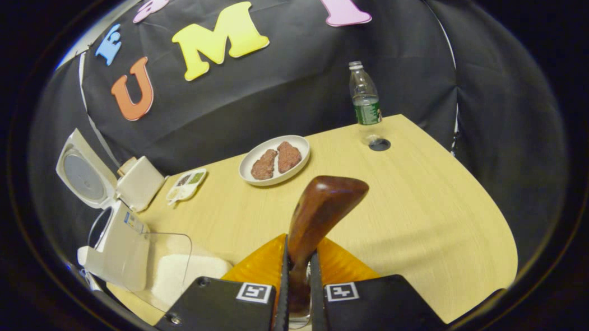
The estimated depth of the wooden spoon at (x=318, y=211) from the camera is 3.1 inches.
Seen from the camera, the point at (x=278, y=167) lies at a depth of 17.5 inches.
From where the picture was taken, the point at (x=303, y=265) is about 4.1 inches away.
